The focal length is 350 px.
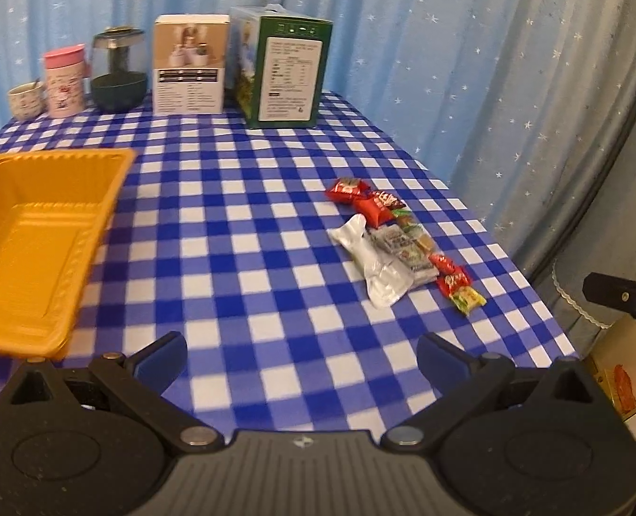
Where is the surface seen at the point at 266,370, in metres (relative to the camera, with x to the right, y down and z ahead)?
(-0.041, 0.092, 0.273)

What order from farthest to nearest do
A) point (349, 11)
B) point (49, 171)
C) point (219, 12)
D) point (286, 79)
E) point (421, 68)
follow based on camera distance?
point (421, 68), point (349, 11), point (219, 12), point (286, 79), point (49, 171)

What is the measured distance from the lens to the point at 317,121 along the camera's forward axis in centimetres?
65.2

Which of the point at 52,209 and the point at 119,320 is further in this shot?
the point at 52,209

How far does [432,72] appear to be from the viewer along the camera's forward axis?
2.767 feet

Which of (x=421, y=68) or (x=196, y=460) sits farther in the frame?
(x=421, y=68)

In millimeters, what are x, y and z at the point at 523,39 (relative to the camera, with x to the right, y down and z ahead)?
(599, -616, 736)

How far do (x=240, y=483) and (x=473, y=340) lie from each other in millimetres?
338

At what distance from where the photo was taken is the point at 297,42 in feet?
1.623

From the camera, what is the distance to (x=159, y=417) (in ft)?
0.209

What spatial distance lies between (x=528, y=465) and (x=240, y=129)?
0.618 meters

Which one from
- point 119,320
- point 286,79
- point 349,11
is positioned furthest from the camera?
point 349,11

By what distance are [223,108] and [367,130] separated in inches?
11.54

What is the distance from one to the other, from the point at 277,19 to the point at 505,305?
0.521m

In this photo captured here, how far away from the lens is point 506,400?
7.9 centimetres

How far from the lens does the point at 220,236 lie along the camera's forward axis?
37.7 cm

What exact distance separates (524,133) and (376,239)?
87.3cm

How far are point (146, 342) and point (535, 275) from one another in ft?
4.878

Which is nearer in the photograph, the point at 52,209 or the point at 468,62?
the point at 52,209

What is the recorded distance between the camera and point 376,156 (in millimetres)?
582

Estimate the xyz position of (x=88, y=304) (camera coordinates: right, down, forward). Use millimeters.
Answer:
(-212, 45, 275)

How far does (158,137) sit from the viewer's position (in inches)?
19.99

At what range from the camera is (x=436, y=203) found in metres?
0.513
